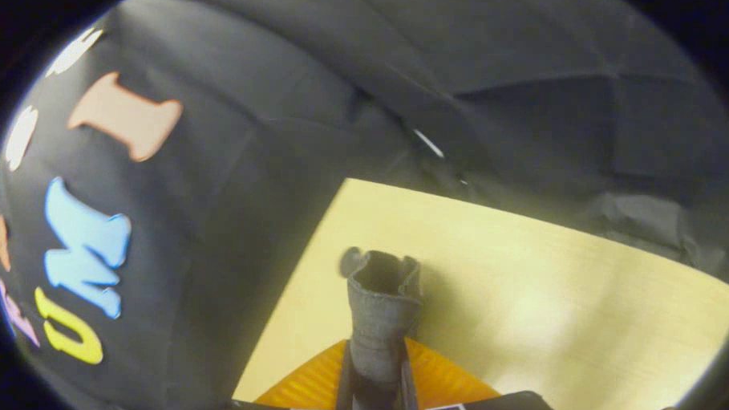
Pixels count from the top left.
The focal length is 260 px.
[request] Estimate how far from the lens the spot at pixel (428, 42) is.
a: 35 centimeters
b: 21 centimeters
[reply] a
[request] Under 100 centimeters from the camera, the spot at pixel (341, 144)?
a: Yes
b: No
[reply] a
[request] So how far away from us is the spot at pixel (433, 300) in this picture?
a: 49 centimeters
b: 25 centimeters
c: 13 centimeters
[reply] b
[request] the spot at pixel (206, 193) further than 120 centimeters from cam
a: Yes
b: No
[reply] b
